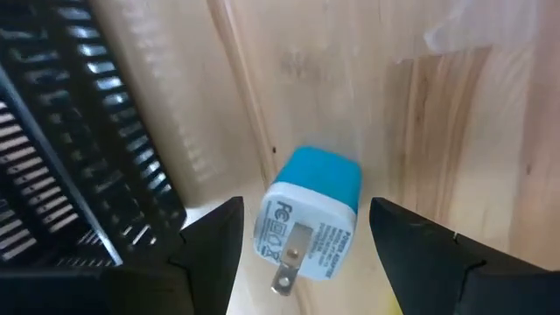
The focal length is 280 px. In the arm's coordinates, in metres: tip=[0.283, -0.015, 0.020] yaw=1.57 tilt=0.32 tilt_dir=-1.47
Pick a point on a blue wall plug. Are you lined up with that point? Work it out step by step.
Blue wall plug: pixel (311, 222)
Going straight down, the gripper lands at: (308, 209)
Error right in the picture ≈ 0.005 m
Error up in the picture ≈ 0.006 m, after correcting for the viewing angle (in raw pixels, the point is below the landing spot)
Picture right, in the arm's axes = (cos(yaw), sin(yaw)) = (cos(1.57), sin(1.57)) = (0.001, 1.000)
Picture up, in the arm's axes = (-sin(yaw), cos(yaw)) = (-1.000, 0.001)
Move = error right × picture right + error up × picture up = 0.005 × (0.001, 1.000) + 0.006 × (-1.000, 0.001) = (-0.006, 0.005) m
Goal = tip + move = (0.283, -0.015) + (-0.006, 0.005) = (0.277, -0.010) m
Distance to move = √((-0.006)² + 0.005²) = 0.008 m
Lined up (within 0.02 m)? 0.008 < 0.02, so yes
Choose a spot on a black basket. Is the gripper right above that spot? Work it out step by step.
Black basket: pixel (60, 150)
Going straight down, the gripper lands at: (308, 209)
Error right in the picture ≈ -0.077 m
Error up in the picture ≈ 0.027 m
Picture right, in the arm's axes = (cos(yaw), sin(yaw)) = (cos(1.57), sin(1.57)) = (0.001, 1.000)
Picture up, in the arm's axes = (-sin(yaw), cos(yaw)) = (-1.000, 0.001)
Move = error right × picture right + error up × picture up = -0.077 × (0.001, 1.000) + 0.027 × (-1.000, 0.001) = (-0.027, -0.077) m
Goal = tip + move = (0.283, -0.015) + (-0.027, -0.077) = (0.256, -0.092) m
Distance to move = √((-0.027)² + (-0.077)²) = 0.082 m
Lined up (within 0.02 m)? 0.082 ≥ 0.02, so no
